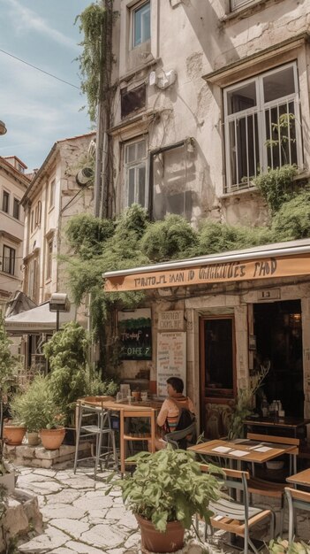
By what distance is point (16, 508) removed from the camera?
4.57 meters

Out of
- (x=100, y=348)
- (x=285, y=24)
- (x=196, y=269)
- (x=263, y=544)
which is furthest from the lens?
(x=100, y=348)

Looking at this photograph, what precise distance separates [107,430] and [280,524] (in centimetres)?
327

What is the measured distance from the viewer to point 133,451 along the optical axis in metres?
8.11

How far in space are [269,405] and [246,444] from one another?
2.31 m

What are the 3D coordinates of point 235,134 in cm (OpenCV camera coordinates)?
(151, -266, 874)

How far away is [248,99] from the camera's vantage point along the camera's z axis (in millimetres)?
8891

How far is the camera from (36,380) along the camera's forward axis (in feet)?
29.8

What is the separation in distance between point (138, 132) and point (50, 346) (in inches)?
202

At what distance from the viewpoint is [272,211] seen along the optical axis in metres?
7.66

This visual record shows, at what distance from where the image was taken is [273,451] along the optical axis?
193 inches

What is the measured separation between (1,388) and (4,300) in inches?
1026

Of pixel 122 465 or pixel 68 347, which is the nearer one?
pixel 122 465

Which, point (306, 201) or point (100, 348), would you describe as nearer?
point (306, 201)

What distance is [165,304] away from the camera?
9219 mm

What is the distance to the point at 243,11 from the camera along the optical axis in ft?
28.2

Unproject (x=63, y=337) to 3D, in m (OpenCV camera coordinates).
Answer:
(-1.70, 1.12, 8.64)

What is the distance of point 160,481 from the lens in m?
3.29

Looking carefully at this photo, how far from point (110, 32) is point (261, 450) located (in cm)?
1050

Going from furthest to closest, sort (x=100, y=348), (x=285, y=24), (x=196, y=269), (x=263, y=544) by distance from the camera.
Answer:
(x=100, y=348), (x=285, y=24), (x=196, y=269), (x=263, y=544)

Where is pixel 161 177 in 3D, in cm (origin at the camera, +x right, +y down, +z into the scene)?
(13, -211, 989)

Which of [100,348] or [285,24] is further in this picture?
[100,348]

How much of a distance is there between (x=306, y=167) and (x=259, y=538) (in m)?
5.33
